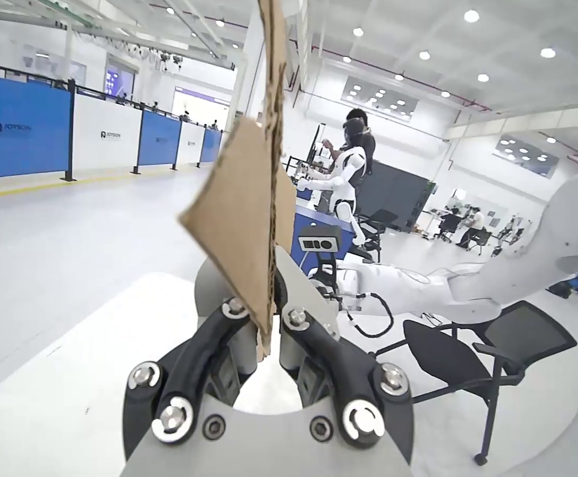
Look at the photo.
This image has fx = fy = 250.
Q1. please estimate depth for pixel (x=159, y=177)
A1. 435 centimetres

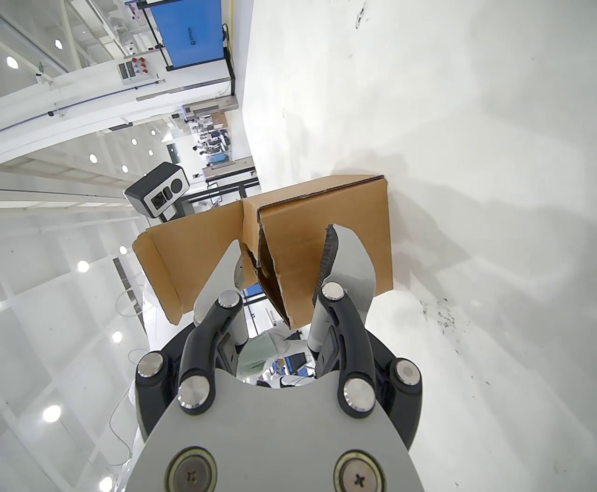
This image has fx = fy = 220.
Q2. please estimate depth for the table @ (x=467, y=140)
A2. 8 centimetres

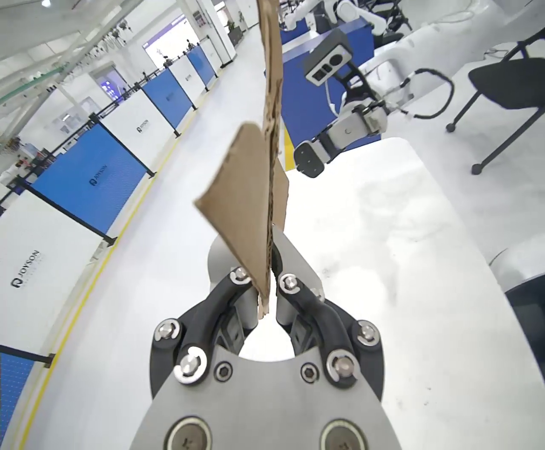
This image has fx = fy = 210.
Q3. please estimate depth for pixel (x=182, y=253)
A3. 187 centimetres

